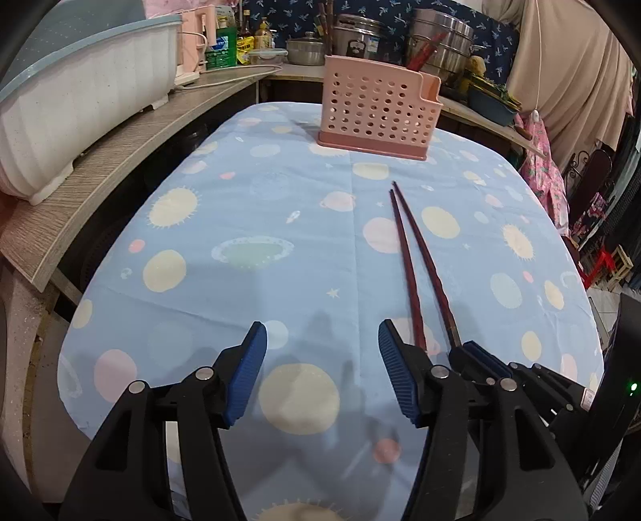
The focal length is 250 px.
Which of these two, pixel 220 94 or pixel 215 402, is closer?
pixel 215 402

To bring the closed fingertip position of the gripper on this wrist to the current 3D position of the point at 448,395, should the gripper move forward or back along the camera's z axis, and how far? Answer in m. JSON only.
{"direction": "back", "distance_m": 0.068}

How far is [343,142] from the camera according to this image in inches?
13.78

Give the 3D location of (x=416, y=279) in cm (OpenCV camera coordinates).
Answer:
(8.7, 1.8, 21.4)

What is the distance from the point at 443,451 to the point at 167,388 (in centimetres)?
9.1

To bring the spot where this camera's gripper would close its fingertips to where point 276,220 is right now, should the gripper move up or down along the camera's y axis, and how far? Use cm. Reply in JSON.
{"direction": "up", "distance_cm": 7.4}

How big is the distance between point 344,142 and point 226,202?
206 millimetres

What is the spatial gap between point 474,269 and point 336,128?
27.4 centimetres

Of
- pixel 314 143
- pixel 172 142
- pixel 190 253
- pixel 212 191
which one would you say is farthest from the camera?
pixel 172 142

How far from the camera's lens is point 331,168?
1.022 ft

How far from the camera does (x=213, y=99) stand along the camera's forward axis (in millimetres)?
344

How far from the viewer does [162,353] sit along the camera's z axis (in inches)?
5.91

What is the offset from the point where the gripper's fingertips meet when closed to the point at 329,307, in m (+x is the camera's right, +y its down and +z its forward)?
(0.006, 0.003, 0.060)

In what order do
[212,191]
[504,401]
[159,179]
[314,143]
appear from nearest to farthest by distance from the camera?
1. [504,401]
2. [212,191]
3. [314,143]
4. [159,179]

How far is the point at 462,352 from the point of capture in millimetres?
155

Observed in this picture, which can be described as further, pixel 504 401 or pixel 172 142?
pixel 172 142

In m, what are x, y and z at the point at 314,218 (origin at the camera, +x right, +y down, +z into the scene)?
(-0.007, -0.043, 0.251)

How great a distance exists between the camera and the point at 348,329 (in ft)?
0.593

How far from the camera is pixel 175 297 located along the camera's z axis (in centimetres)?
18.1

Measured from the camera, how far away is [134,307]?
16.8 cm

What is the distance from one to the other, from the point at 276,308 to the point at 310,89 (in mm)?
771

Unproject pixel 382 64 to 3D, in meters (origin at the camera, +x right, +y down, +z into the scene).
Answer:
(0.082, -0.260, 0.245)

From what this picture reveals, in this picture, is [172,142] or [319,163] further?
[172,142]

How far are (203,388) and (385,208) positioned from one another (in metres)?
0.253

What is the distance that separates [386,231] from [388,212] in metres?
0.032

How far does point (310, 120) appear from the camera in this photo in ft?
1.379

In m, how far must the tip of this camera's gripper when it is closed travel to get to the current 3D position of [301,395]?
0.060
